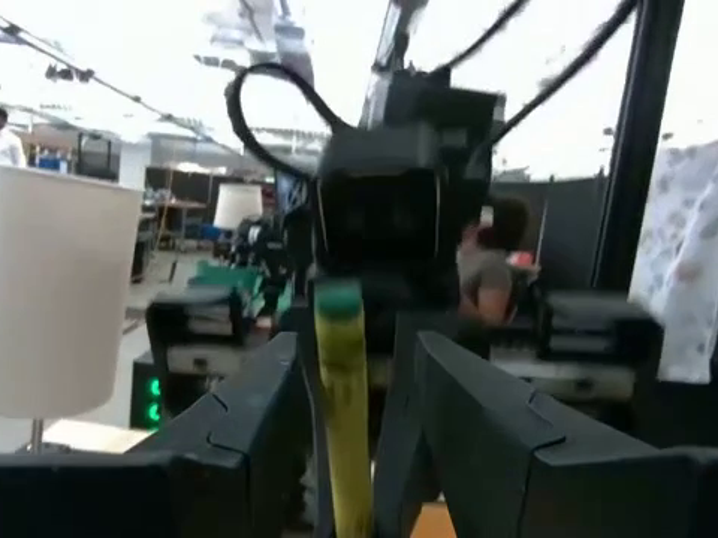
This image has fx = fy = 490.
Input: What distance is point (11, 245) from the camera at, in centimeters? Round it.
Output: 43 centimeters
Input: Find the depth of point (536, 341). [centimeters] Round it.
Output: 18 centimeters
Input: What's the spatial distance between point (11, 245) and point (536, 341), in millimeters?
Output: 470 millimeters
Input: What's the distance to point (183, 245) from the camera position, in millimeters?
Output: 5331 millimeters
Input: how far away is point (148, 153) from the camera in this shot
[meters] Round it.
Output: 5.21 meters
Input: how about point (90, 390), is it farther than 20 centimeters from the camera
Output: yes
